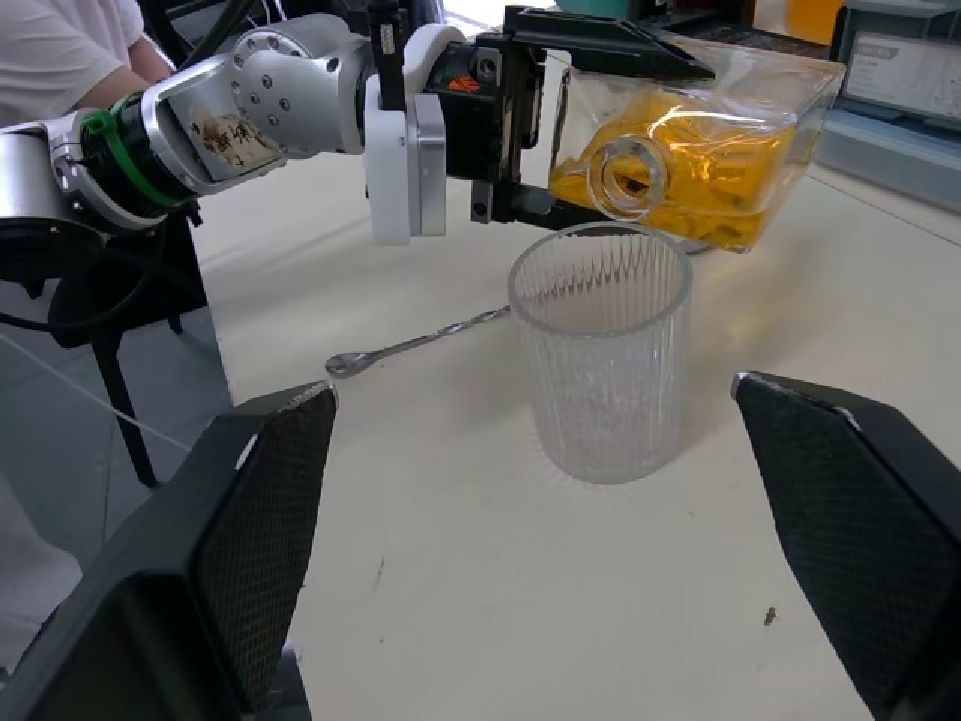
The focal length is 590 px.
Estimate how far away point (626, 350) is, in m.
0.20
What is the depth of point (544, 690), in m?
0.21
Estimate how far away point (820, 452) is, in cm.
7.8
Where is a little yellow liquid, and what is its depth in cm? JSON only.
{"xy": [726, 158], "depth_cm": 21.3}
